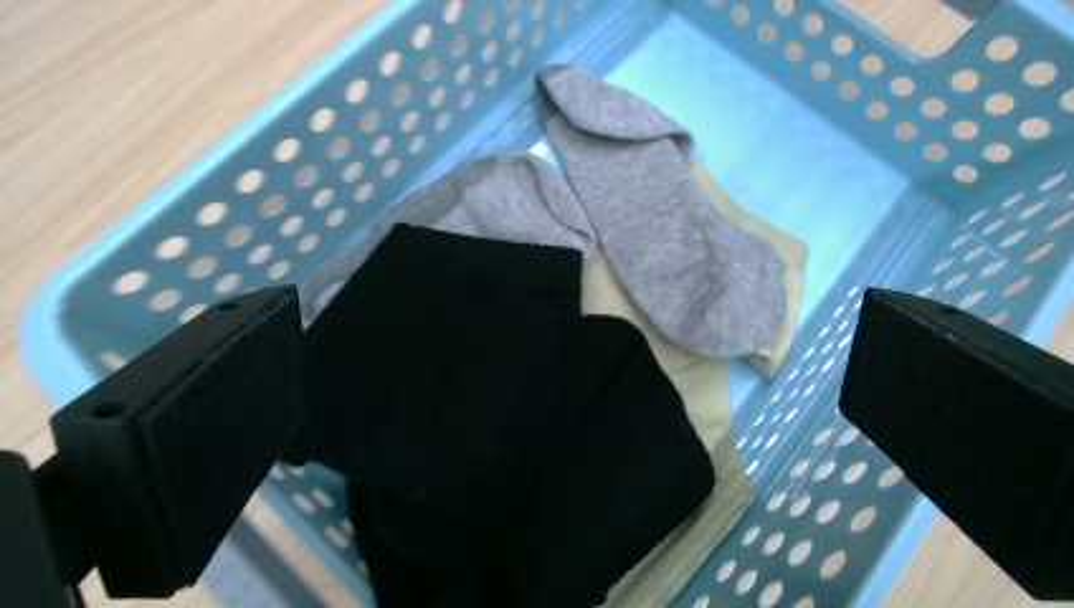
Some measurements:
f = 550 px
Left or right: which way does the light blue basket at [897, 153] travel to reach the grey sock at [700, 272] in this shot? left
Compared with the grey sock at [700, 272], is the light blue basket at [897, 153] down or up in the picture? up
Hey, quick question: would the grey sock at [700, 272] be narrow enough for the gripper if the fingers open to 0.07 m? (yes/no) yes
